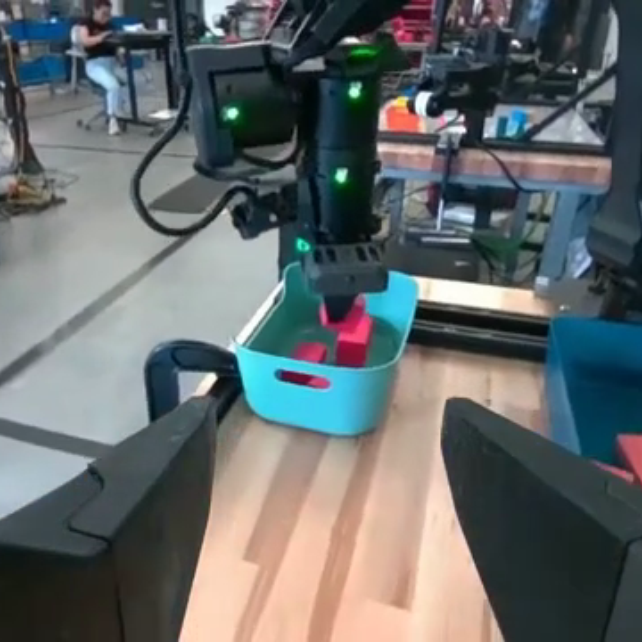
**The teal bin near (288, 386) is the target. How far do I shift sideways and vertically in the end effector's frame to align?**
left 1.1 cm; down 15.7 cm

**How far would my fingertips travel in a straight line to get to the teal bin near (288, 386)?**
~37.7 cm

